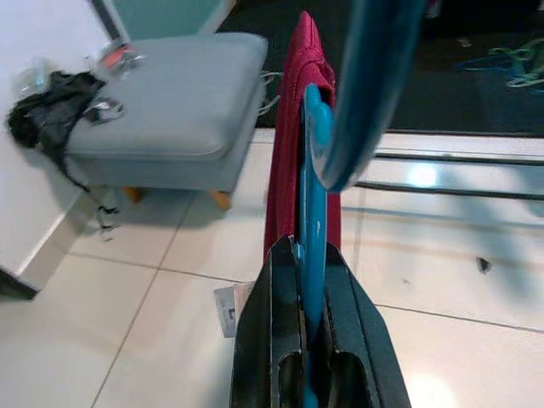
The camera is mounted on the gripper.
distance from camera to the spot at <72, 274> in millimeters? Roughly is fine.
1063 mm
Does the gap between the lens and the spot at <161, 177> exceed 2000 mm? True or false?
false
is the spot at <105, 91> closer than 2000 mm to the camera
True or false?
true
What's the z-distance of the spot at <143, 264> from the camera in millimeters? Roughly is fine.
1041 mm
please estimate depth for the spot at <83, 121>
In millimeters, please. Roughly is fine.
898 mm
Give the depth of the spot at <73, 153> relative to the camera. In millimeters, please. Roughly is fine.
881 mm
